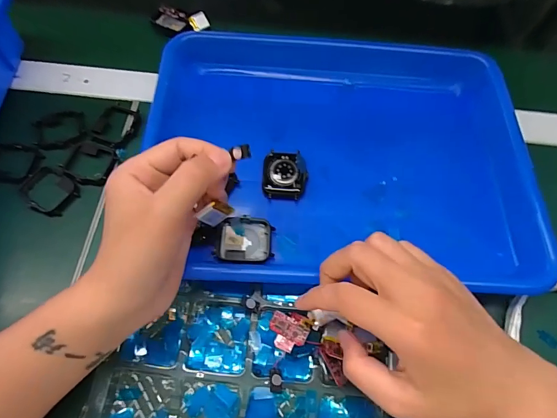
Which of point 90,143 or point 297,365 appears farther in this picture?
point 90,143

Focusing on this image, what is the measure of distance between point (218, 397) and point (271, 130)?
229 millimetres

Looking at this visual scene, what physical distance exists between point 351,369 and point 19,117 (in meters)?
0.37

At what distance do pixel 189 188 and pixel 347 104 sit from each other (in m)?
0.24

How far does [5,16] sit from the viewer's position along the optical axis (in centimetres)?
35.5

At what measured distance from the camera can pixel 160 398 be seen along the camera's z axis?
0.26 metres

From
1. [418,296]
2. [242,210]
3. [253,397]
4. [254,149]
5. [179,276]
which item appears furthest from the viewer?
[254,149]

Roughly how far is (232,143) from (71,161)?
14.9 cm

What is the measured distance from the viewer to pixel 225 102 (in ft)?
1.13

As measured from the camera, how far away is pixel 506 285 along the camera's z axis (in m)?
0.30

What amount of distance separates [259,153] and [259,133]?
2.2cm

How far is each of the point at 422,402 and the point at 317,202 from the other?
0.546 ft

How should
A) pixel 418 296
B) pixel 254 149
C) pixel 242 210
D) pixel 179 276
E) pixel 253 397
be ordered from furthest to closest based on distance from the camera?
1. pixel 254 149
2. pixel 242 210
3. pixel 253 397
4. pixel 179 276
5. pixel 418 296

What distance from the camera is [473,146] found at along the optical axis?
1.115 feet

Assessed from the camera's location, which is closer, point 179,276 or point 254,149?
point 179,276

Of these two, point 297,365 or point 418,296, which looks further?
point 297,365

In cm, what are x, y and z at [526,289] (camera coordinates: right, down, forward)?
(18.9, 6.2, 28.6)

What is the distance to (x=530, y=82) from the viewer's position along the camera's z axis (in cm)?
139.1

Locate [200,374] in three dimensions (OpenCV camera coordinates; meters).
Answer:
(-0.056, 0.117, 0.261)

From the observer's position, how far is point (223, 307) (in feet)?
0.94

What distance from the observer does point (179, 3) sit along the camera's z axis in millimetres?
882

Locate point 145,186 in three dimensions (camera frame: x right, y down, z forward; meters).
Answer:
(-0.076, -0.013, 0.210)

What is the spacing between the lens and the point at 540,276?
0.28 meters
